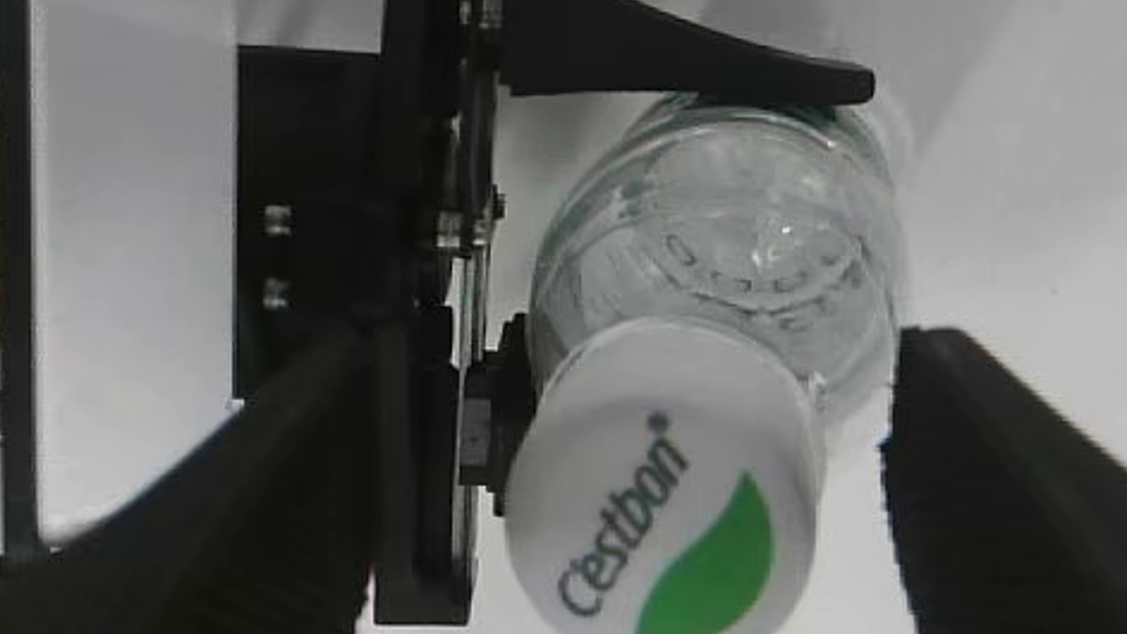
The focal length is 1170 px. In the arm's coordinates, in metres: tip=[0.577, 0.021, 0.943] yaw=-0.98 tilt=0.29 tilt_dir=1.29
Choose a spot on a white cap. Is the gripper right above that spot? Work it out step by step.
White cap: pixel (666, 482)
Spot straight below the gripper: (635, 420)
Gap right in the image ≈ 0.004 m
Gap up in the image ≈ -0.003 m
Image right, in the arm's axes = (cos(yaw), sin(yaw)) = (cos(-0.98), sin(-0.98)) = (0.557, -0.830)
Image up, in the arm's axes = (-sin(yaw), cos(yaw)) = (0.830, 0.557)
Move = gap right × image right + gap up × image up = 0.004 × (0.557, -0.830) + (-0.003) × (0.830, 0.557) = (0.000, -0.005) m
New position = tip + move = (0.577, 0.021) + (0.000, -0.005) = (0.577, 0.016) m
Distance to move = √(0.000² + (-0.005)²) = 0.005 m
Lined up (within 0.02 m)? 0.005 < 0.02, so yes
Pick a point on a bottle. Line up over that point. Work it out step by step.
Bottle: pixel (719, 295)
Spot straight below the gripper: (635, 420)
Gap right in the image ≈ 0.004 m
Gap up in the image ≈ -0.001 m
Image right, in the arm's axes = (cos(yaw), sin(yaw)) = (cos(-0.98), sin(-0.98)) = (0.557, -0.830)
Image up, in the arm's axes = (-sin(yaw), cos(yaw)) = (0.830, 0.557)
Move = gap right × image right + gap up × image up = 0.004 × (0.557, -0.830) + (-0.001) × (0.830, 0.557) = (0.001, -0.004) m
New position = tip + move = (0.577, 0.021) + (0.001, -0.004) = (0.578, 0.017) m
Distance to move = √(0.001² + (-0.004)²) = 0.004 m
Lined up already (within 0.02 m)? 0.004 < 0.02, so yes
